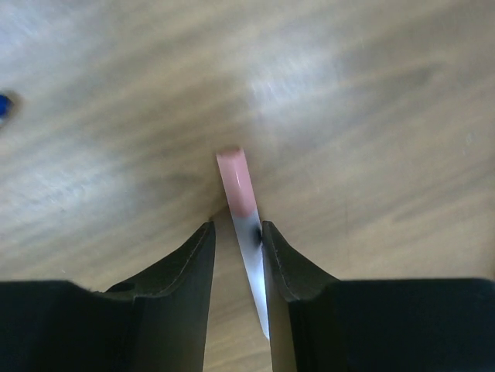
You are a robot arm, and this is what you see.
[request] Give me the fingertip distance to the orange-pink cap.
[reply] roughly 35 millimetres
